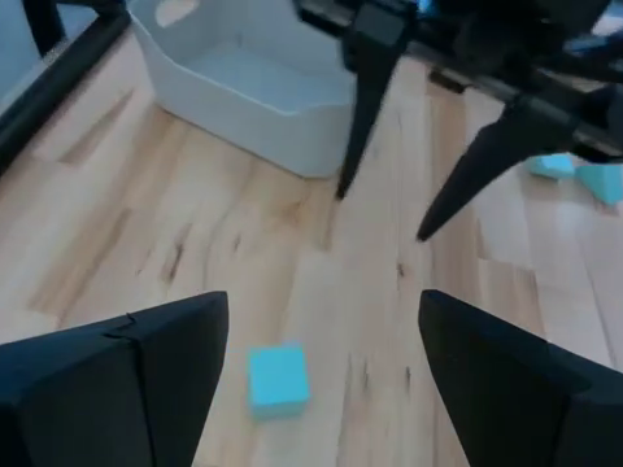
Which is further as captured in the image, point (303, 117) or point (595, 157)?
point (303, 117)

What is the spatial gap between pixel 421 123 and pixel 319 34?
127 millimetres

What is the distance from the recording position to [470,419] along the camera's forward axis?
0.275 ft

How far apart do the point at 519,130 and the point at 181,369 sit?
0.18 meters

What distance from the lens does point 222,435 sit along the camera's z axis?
0.730 feet

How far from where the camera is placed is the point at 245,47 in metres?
0.43

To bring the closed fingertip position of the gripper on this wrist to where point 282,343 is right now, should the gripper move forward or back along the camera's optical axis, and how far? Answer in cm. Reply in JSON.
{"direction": "forward", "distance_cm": 14.9}

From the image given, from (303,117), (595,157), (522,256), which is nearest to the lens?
(595,157)

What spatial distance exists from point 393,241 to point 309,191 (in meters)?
0.08

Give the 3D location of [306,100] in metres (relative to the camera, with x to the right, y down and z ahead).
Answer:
(-0.005, -0.126, 0.401)

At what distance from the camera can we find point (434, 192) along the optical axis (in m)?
0.36

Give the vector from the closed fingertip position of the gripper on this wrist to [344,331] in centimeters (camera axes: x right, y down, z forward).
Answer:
(1.7, 4.3, 16.1)

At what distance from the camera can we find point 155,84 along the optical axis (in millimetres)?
343

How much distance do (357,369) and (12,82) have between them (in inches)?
74.01

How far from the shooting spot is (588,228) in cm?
36.4

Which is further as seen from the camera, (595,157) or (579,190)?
(579,190)

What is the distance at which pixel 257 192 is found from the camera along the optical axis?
32.7 centimetres

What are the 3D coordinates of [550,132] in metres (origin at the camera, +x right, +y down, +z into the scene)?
(0.106, -0.045, 0.193)

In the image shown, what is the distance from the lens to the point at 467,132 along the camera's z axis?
1.360 ft

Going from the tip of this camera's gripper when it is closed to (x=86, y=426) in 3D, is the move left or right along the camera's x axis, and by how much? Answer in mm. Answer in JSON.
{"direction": "left", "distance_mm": 28}

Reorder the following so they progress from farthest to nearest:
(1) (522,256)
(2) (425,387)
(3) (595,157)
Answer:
(1) (522,256)
(2) (425,387)
(3) (595,157)

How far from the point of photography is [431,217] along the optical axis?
217 millimetres

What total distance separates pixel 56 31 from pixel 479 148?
0.43 m

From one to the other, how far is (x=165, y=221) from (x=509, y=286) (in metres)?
0.26

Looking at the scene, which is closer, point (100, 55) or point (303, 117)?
point (303, 117)

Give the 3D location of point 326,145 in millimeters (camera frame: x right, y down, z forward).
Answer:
(10, -64, 312)

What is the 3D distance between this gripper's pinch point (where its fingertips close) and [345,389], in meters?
0.16
